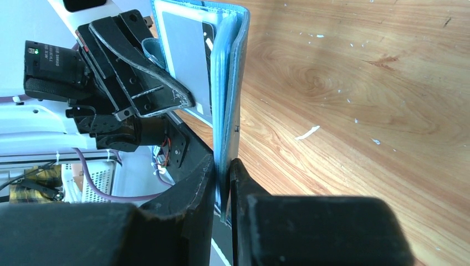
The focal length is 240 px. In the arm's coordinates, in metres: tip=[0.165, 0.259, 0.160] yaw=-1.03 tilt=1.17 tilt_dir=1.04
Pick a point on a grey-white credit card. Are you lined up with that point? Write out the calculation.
Grey-white credit card: at (190, 32)
Where the gripper would land if it went straight down: (334, 154)
Gap right in the picture ~ -0.020 m
Gap up in the picture ~ 0.087 m
Picture right, in the arm's axes = (cos(yaw), sin(yaw)) = (cos(-1.03), sin(-1.03)) = (0.515, -0.857)
Picture up, in the arm's axes = (-sin(yaw), cos(yaw)) = (0.857, 0.515)
Move = gap right * picture right + gap up * picture up = -0.020 * (0.515, -0.857) + 0.087 * (0.857, 0.515) = (0.064, 0.062) m
Target = tip + move = (0.165, 0.259) + (0.064, 0.062) = (0.229, 0.321) m
Distance to move = sqrt(0.064**2 + 0.062**2) = 0.089 m
Lined up (within 0.02 m)? 0.089 >= 0.02, so no
